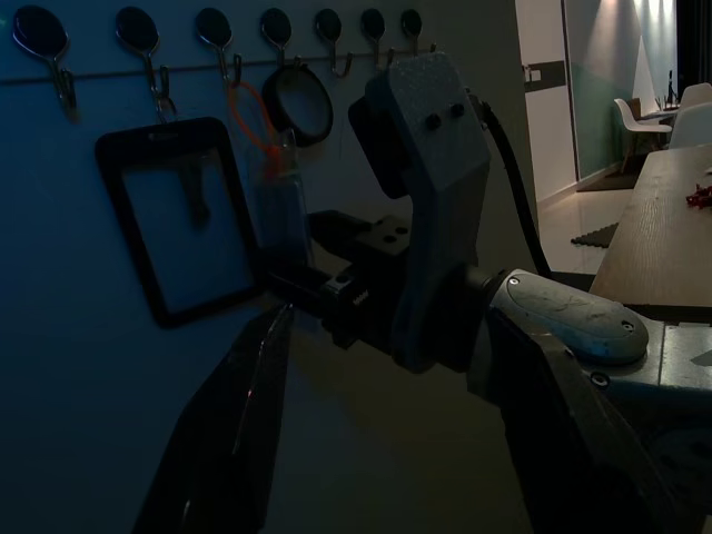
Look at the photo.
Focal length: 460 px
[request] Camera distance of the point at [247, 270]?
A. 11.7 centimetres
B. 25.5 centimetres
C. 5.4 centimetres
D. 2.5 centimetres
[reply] B. 25.5 centimetres
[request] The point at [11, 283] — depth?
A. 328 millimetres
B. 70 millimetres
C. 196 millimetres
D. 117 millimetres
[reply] C. 196 millimetres
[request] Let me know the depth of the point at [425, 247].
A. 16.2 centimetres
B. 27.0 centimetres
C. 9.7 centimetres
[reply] A. 16.2 centimetres
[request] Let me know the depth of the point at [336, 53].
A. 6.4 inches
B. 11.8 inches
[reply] B. 11.8 inches
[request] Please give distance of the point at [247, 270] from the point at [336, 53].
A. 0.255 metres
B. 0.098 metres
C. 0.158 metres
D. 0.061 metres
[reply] C. 0.158 metres
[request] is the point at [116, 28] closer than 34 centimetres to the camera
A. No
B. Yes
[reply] B. Yes
